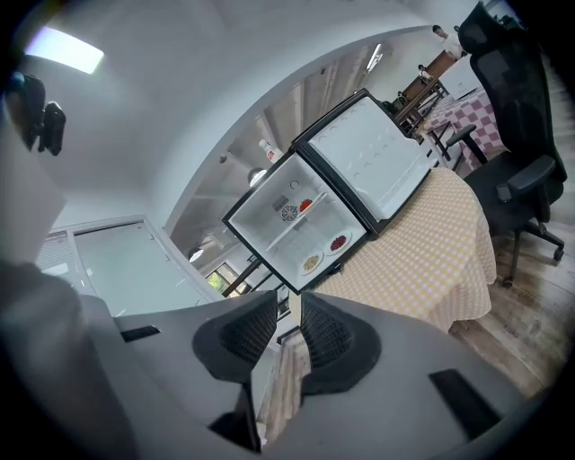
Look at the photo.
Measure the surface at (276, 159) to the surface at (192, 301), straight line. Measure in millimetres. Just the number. 1587
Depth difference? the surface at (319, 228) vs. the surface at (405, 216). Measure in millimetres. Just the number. 295
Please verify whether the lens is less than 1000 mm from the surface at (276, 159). Yes
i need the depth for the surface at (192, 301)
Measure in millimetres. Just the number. 1185
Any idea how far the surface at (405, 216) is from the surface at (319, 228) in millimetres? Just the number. 408
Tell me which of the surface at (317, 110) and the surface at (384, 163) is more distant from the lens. surface at (317, 110)
